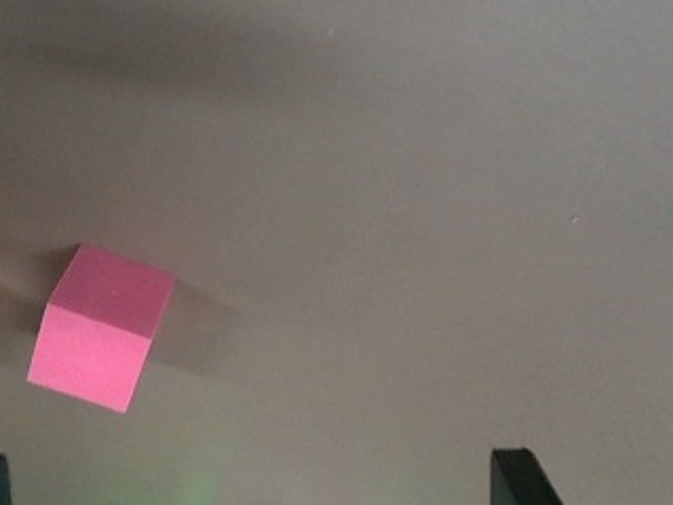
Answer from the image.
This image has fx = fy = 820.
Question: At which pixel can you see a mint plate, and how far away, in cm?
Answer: I don't see a mint plate.

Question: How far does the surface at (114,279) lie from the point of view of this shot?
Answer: Depth: 47.0 centimeters.

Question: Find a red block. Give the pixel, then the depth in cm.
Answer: (102,326), 44.3 centimeters

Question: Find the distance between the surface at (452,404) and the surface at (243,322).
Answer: roughly 14.5 centimeters

